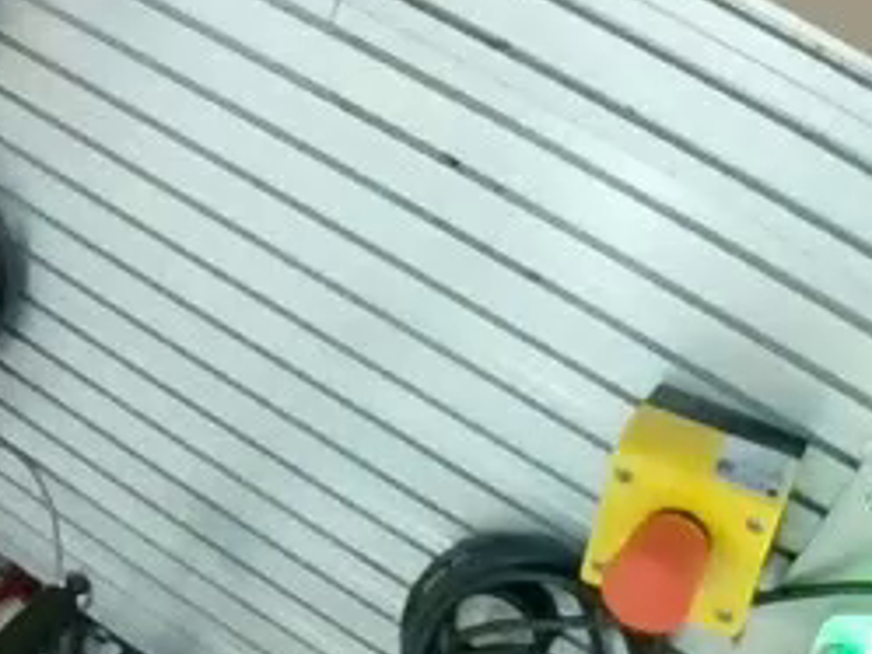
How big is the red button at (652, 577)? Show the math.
True span ≈ 4.9 cm
Endpoints: (634, 627), (678, 512)
Span in the image = √((678 − 634)² + (627 − 512)²) = 123 px
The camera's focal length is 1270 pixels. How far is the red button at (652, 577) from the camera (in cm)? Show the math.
Distance from the camera = focal length × true span ÷ span in the image = 1270 × 4.9 ÷ 123 = 50.6 cm
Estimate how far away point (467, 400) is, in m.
0.589
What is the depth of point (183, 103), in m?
0.558
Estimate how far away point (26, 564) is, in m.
0.767
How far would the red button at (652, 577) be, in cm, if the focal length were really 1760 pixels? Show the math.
Distance from the camera = focal length × true span ÷ span in the image = 1760 × 4.9 ÷ 123 = 70.1 cm
